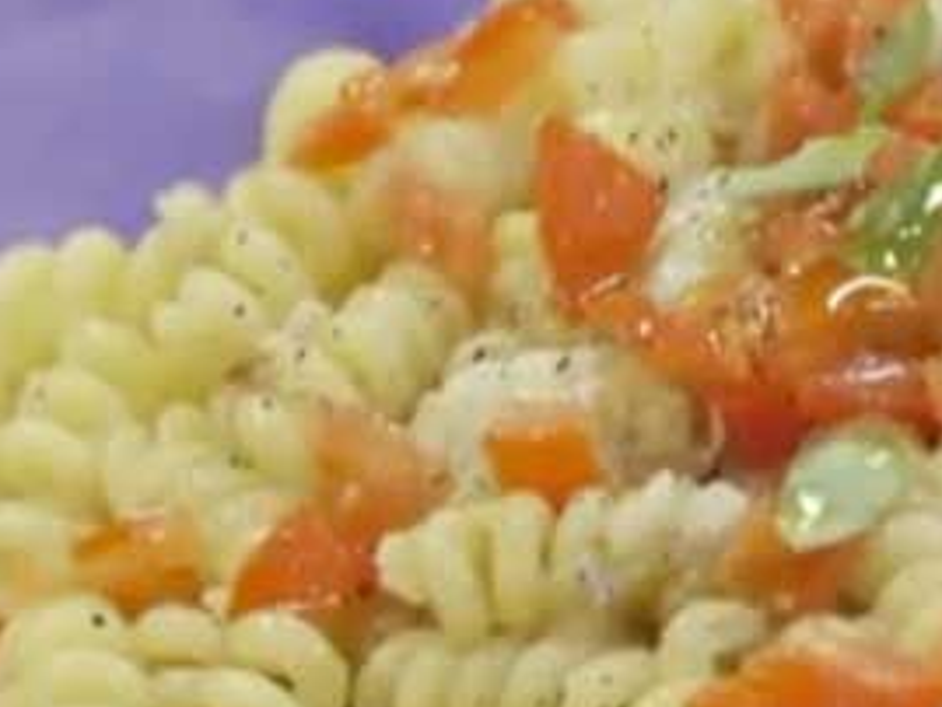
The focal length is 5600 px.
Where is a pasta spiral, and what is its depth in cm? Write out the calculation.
Position in the image: (558, 554)
Endpoints: (383, 582), (733, 526)
Size in pixels = √((733 - 383)² + (582 - 526)²) = 354 px
Actual size ≈ 3.2 cm
Depth = focal length × actual size / size in pixels = 5600 × 3.2 / 354 = 50.6 cm
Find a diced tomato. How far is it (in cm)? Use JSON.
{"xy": [877, 684], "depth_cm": 48.1}
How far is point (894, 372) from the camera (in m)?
0.514
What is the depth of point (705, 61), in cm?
56.3
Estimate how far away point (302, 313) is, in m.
0.555
